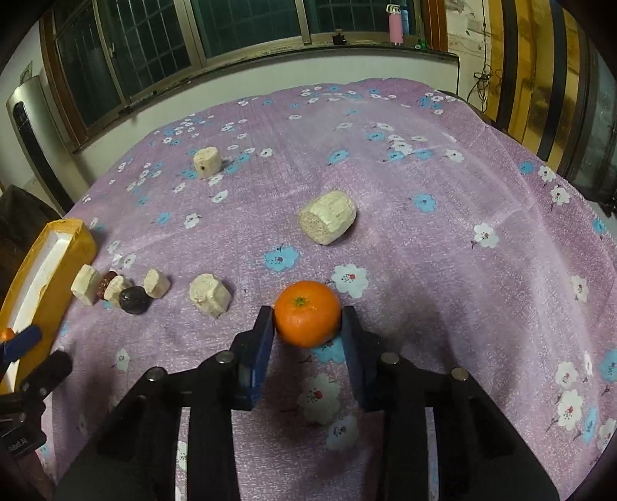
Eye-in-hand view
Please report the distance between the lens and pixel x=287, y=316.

106 mm.

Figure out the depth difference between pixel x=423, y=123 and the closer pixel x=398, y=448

225 mm.

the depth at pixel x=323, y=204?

145 mm.

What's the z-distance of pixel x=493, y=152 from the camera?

194 mm.

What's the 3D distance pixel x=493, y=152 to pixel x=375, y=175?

170 mm.

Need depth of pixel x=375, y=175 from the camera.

187 mm.

